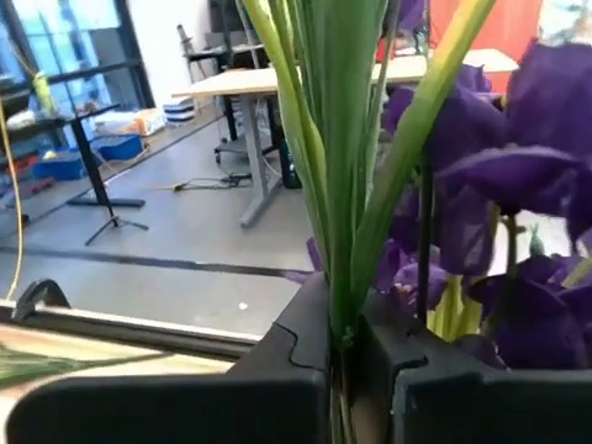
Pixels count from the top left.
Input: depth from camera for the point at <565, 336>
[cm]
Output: About 11.6 cm.
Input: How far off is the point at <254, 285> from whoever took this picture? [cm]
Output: It's roughly 201.5 cm from the lens.
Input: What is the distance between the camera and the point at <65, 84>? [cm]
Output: I'd estimate 426.8 cm.
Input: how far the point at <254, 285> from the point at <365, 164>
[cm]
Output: Roughly 196.8 cm.
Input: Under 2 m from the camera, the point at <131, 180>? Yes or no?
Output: No
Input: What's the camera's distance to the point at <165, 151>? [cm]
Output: Maybe 430.5 cm.
